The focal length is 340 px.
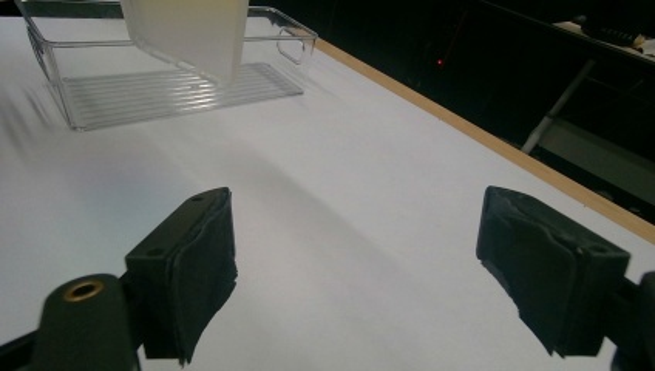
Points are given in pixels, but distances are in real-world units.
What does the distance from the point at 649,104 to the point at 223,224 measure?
5.943 feet

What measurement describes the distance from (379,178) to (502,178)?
0.510 feet

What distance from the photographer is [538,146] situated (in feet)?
4.866

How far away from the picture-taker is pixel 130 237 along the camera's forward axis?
0.212 meters

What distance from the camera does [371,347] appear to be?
19.3 centimetres

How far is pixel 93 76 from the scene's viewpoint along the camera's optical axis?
33.7 centimetres

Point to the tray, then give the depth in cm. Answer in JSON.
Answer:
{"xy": [169, 85], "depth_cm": 36.1}

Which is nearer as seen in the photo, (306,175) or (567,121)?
(306,175)

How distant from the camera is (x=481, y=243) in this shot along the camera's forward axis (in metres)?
0.095

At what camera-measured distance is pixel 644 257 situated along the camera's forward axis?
31.9cm

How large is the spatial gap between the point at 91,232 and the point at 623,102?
177.8 cm

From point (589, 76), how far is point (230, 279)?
5.386 feet

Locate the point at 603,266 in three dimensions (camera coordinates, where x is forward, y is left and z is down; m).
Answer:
(0.062, -0.052, 0.015)

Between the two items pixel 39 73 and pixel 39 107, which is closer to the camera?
pixel 39 107

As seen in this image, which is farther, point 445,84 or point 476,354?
point 445,84

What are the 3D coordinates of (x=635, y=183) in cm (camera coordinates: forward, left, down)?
(133.7, -124.4, -1.3)

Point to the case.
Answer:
[189,36]

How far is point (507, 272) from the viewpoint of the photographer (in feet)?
0.277

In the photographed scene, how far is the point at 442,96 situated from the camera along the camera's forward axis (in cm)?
178.7
